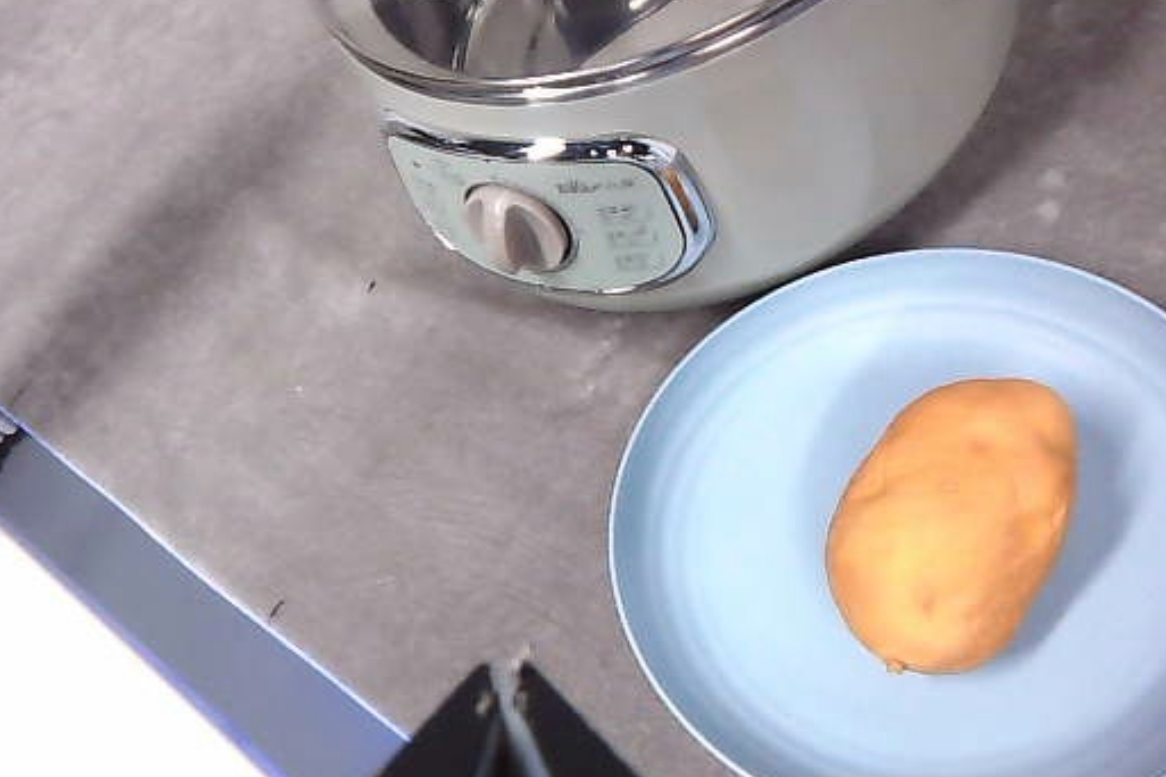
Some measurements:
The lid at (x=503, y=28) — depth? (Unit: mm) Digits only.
463
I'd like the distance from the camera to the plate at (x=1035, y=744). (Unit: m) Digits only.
0.308
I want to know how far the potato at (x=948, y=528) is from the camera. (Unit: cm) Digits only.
28.6
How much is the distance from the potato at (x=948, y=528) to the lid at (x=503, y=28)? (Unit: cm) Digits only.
30.8
